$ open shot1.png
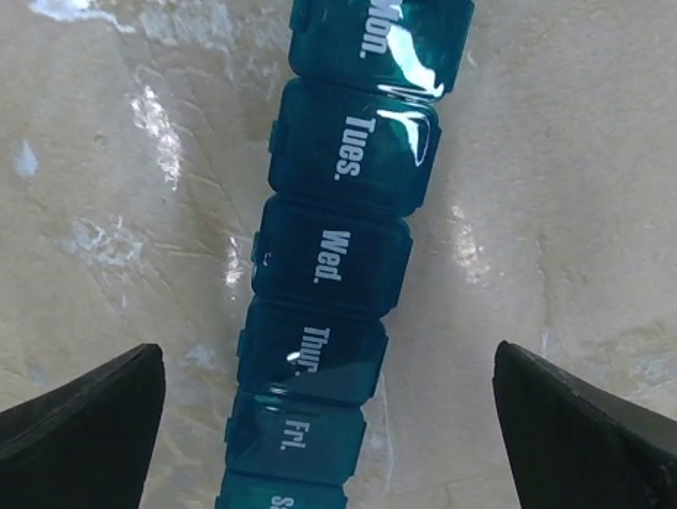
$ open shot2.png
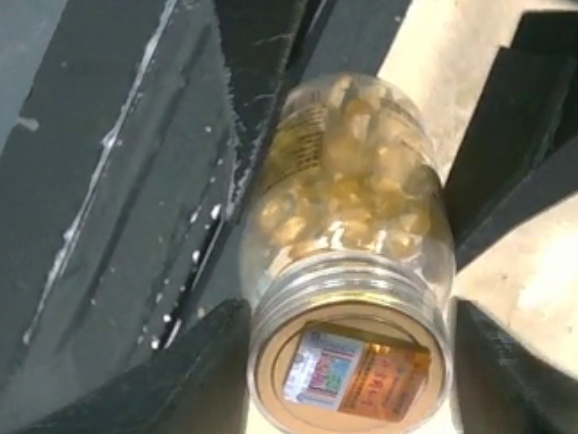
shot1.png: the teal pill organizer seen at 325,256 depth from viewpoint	15.0 centimeters
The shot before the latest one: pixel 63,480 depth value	9.0 centimeters
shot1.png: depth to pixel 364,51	13.5 centimeters
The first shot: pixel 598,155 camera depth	16.9 centimeters
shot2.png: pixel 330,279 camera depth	13.2 centimeters
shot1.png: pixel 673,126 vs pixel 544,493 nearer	pixel 544,493
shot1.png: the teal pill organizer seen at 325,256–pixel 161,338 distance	6.7 centimeters
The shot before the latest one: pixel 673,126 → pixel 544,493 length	11.6 centimeters
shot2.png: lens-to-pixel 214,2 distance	12.2 centimeters
